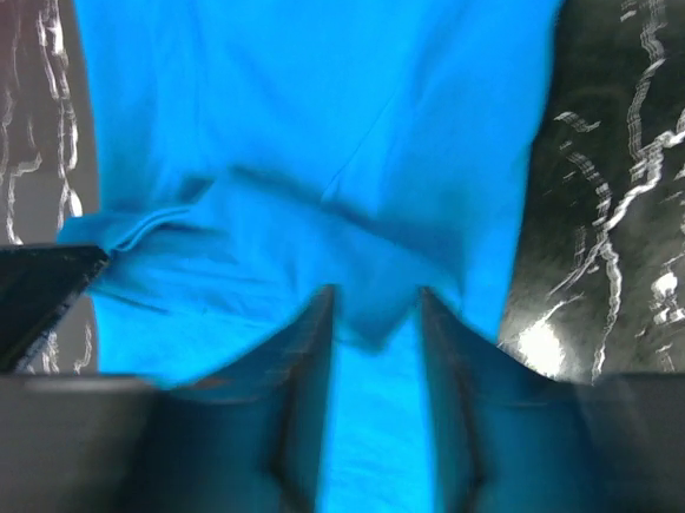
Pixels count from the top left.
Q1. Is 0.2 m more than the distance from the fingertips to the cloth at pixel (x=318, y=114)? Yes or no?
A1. Yes

